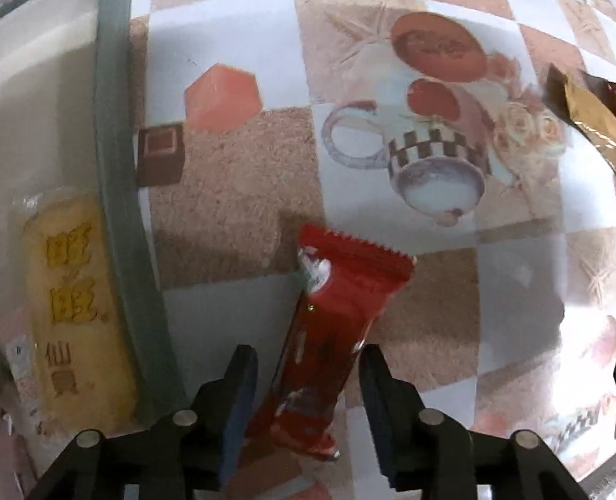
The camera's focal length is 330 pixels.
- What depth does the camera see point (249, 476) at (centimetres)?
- 13.0 centimetres
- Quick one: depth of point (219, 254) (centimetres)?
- 12.7 centimetres
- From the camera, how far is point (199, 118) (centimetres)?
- 12.3 centimetres
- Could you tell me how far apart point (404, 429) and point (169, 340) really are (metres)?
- 0.097 metres
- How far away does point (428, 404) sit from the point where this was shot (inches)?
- 5.5 inches
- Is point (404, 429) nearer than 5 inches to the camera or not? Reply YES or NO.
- YES
